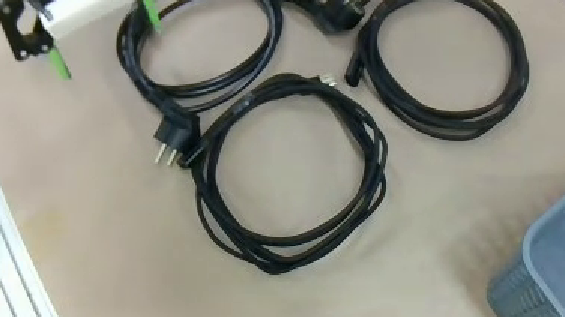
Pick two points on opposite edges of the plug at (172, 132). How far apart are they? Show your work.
Real size ≈ 3.6 cm
Opposite edges: (157, 131), (199, 136)
Size in the image = √((199 − 157)² + (136 − 131)²) = 42 px
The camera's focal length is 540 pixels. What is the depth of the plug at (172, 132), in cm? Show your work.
Distance = focal length × real size ÷ size in the image = 540 × 3.6 ÷ 42 = 46.3 cm
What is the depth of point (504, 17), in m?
0.494
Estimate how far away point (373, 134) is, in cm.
46.7
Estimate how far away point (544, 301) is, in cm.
30.2
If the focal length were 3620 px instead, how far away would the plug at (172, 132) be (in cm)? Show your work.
Distance = focal length × real size ÷ size in the image = 3620 × 3.6 ÷ 42 = 310.3 cm
